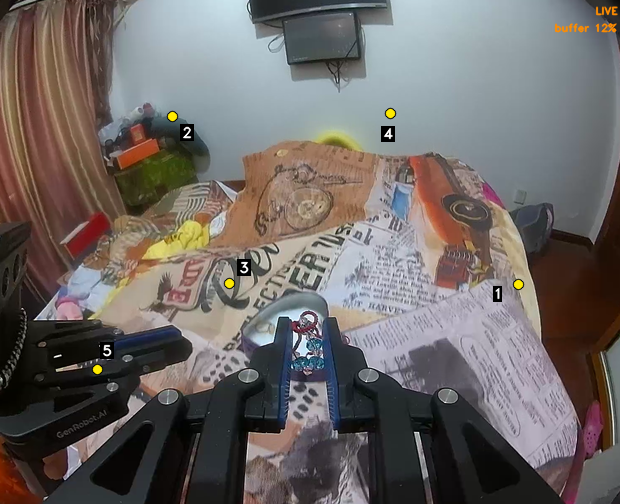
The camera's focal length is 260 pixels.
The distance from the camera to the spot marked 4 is 1.2 metres.
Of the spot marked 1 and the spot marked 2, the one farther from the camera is the spot marked 2.
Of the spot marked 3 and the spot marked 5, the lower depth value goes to the spot marked 5.
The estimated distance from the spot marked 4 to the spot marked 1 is 1.2 metres.
